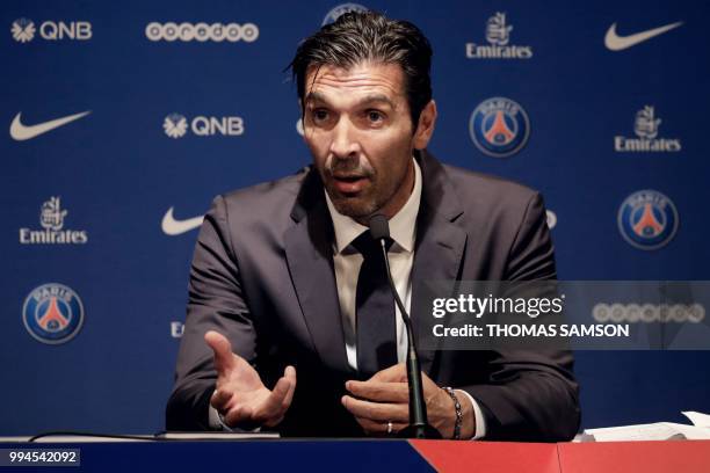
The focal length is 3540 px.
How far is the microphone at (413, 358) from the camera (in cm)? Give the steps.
Edges: (379, 214), (421, 437)
True size across the line of sight ≈ 23.9 cm
Size in the image = √((421 - 379)² + (437 - 214)²) = 227 px
Distance from the camera = focal length × true size / size in the image = 3540 × 23.9 / 227 = 372.7 cm
